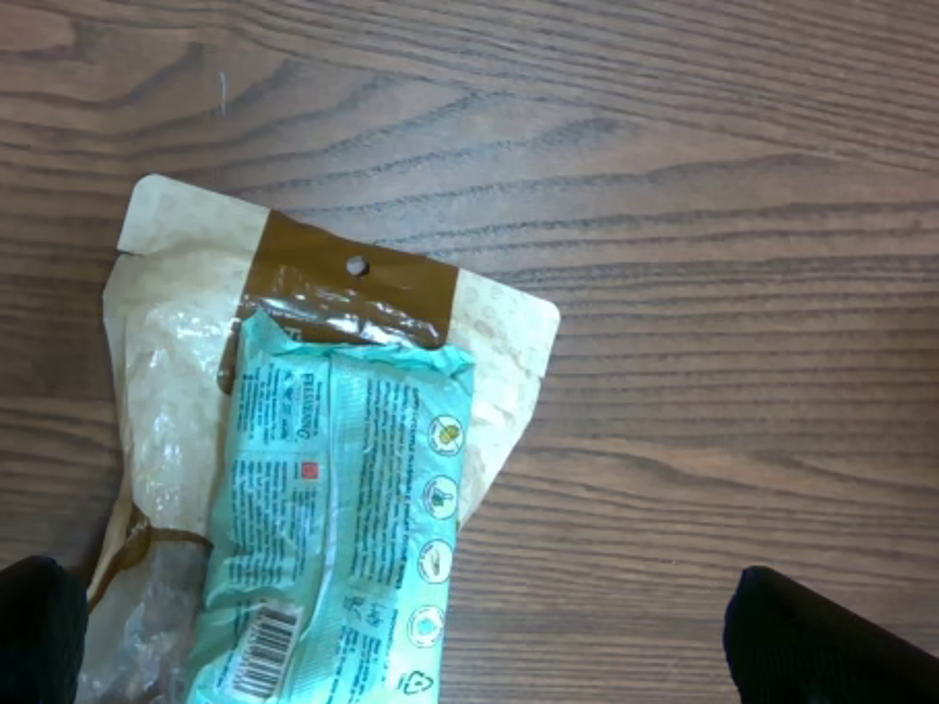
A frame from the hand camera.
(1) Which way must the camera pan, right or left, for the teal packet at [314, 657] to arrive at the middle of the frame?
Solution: left
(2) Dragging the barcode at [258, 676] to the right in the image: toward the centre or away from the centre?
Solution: toward the centre
